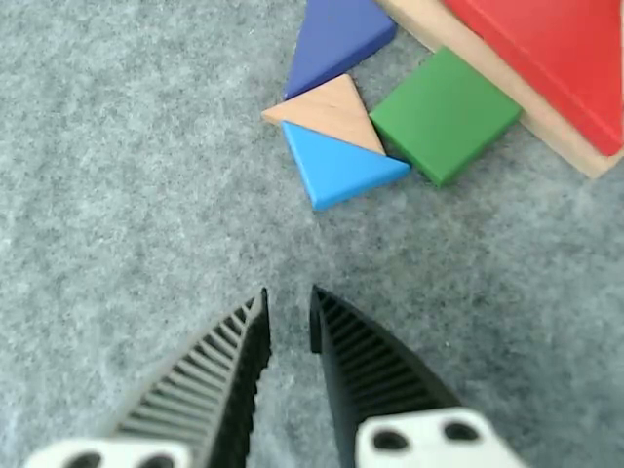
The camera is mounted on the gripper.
**Question:** How much distance lies between the point at <606, 252> and the point at <68, 90>, point to point (centimetres)? Digits only.
**Answer:** 21

**Question:** dist the point at <587, 364> to the point at <85, 100> (centimetres)? Digits only.
**Answer:** 20

**Question:** Figure out whether the point at <587, 364> or the point at <85, 100> is nearer the camera.
**Answer:** point at <587, 364>

**Question:** Check whether the point at <68, 90> lies at a greater depth than the point at <545, 61>.
**Answer:** Yep

**Question:** What's the range from the camera to the point at <180, 102> (centimetres)? Digits only.
**Answer:** 17

**Question:** Which lies at the greater depth: the point at <606, 252> or the point at <85, 276>?
**Answer:** point at <85, 276>

**Question:** The point at <180, 102> to the point at <85, 276>, how far (centimetres)? Digits only.
**Answer:** 7

